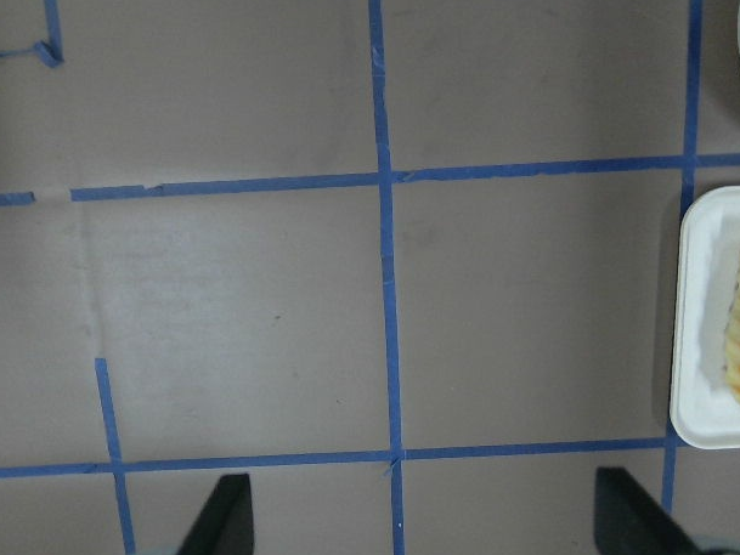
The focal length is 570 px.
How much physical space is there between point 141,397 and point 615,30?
0.48 meters

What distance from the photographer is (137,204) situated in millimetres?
452

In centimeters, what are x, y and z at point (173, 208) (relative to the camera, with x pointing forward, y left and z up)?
(45.3, 15.7, 5.5)

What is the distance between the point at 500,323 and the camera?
46.5 cm

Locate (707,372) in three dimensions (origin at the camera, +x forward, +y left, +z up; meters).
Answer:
(0.467, -0.282, -0.079)

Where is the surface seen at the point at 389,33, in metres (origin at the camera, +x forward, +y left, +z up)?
(0.424, -0.015, 0.183)

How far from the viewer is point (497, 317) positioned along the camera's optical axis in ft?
1.52

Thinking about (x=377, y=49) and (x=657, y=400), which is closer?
(x=377, y=49)

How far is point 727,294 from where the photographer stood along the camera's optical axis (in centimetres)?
45.4

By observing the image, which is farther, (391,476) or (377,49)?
(391,476)

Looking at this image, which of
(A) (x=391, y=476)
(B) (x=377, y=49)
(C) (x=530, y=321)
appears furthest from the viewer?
(A) (x=391, y=476)

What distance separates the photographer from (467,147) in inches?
17.27

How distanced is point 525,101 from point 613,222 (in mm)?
119

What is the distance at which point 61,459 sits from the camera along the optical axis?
49.9 centimetres

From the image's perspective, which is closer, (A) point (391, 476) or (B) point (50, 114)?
(B) point (50, 114)

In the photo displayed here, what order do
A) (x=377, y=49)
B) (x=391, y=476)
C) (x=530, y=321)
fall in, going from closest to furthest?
(x=377, y=49)
(x=530, y=321)
(x=391, y=476)

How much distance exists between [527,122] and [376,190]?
0.13m

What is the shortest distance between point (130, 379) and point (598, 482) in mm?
431

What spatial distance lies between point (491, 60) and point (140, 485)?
0.46 m

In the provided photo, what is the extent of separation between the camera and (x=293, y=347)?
0.47m

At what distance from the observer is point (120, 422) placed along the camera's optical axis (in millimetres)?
490

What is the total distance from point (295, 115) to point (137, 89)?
122mm

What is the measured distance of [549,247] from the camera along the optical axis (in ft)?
1.48
